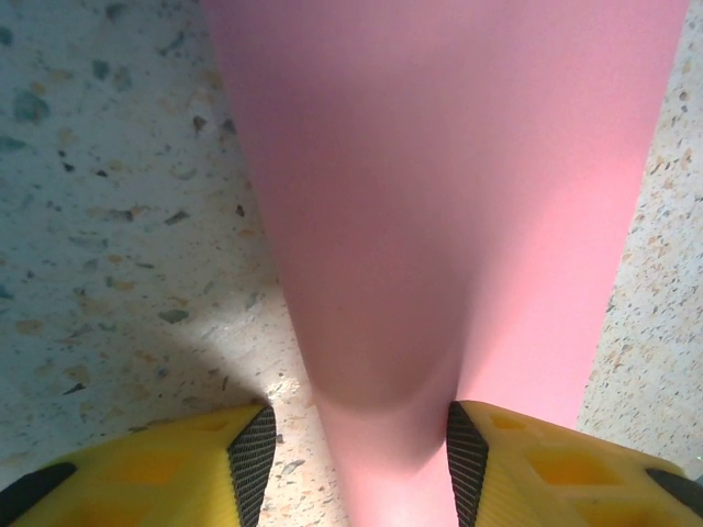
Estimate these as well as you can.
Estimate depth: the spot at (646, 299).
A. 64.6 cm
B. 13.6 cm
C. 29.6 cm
B.
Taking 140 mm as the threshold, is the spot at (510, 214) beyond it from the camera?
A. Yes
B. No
B.
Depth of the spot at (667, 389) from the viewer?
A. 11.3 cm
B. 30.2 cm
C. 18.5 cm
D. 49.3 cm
C.
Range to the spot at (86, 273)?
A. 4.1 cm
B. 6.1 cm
B.
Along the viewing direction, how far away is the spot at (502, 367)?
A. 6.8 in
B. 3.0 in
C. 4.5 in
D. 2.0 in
C.
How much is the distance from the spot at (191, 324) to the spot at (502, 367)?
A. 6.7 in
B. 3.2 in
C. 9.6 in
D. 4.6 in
B.
